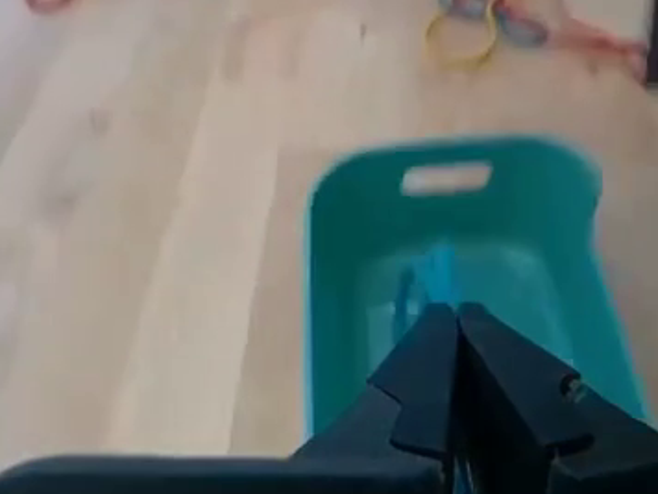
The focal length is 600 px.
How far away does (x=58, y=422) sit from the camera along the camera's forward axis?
0.24 meters

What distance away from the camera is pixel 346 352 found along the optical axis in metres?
0.23

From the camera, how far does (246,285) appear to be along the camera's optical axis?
26.2 centimetres

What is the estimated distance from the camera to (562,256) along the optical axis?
0.741 ft

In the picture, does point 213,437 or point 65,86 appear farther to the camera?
point 65,86

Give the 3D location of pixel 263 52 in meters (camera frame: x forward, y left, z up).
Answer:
(0.344, 0.036, 0.110)

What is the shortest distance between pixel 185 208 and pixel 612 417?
0.818 ft

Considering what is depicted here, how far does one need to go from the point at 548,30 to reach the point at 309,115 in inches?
5.81

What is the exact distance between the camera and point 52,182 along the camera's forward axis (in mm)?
308

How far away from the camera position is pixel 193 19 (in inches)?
14.50

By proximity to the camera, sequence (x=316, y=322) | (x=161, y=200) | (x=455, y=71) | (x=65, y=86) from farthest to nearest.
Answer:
(x=65, y=86) → (x=455, y=71) → (x=161, y=200) → (x=316, y=322)

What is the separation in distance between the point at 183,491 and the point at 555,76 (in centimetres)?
32.0

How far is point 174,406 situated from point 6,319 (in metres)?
0.09

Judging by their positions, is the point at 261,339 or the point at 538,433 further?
the point at 261,339

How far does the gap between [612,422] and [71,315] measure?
246mm

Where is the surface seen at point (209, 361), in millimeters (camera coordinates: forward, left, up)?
(245, 46, -45)

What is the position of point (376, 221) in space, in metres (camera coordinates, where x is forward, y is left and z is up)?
(0.238, -0.019, 0.010)

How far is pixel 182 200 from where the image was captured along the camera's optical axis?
29.2cm

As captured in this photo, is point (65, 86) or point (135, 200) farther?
point (65, 86)

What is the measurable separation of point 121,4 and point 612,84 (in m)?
0.30

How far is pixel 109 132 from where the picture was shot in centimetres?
32.3

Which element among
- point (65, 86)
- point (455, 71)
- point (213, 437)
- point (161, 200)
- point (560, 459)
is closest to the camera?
point (560, 459)

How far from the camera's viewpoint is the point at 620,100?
295mm
